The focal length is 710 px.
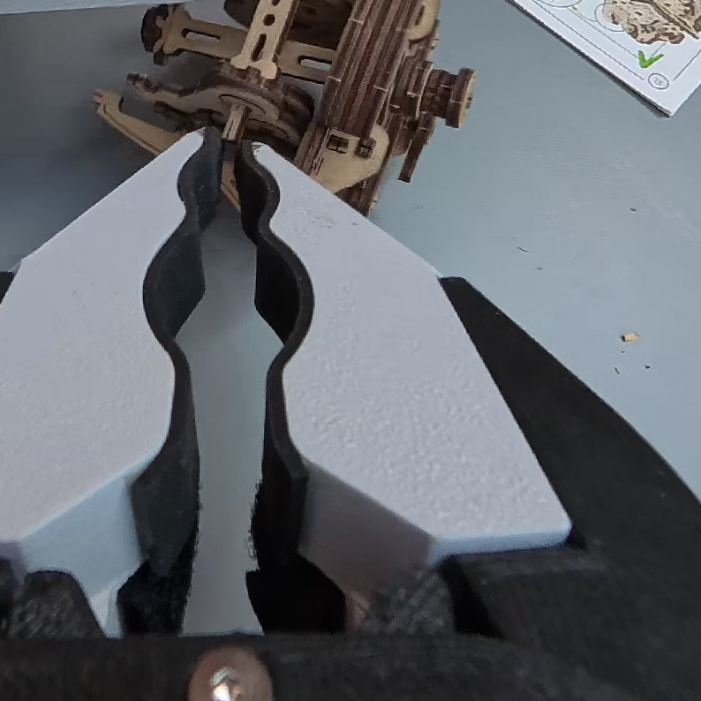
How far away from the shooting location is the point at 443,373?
0.281 feet

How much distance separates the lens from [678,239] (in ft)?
0.72

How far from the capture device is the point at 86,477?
2.77 inches

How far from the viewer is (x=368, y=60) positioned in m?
0.14

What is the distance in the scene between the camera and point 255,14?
0.15 meters

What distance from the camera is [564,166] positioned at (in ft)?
0.71

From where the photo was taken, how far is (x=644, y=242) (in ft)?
0.71

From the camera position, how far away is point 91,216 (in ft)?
0.33

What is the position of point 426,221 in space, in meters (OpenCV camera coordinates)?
(0.021, -0.037, 0.203)

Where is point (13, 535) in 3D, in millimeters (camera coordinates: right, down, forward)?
(-31, 16, 65)

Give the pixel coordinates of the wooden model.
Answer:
(320, 67)
